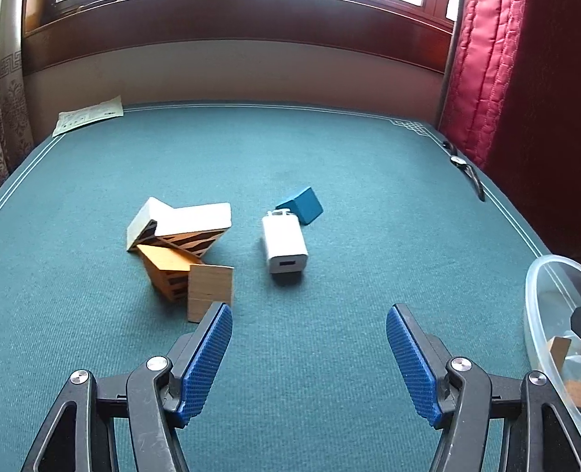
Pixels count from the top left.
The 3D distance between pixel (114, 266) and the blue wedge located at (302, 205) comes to 17.5 centimetres.
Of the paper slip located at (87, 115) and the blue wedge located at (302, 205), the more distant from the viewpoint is the paper slip.
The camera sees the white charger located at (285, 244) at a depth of 21.2 centimetres.
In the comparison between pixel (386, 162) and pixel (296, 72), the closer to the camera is pixel (386, 162).
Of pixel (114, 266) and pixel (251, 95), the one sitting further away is pixel (251, 95).
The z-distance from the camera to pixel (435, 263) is 24.1 centimetres.
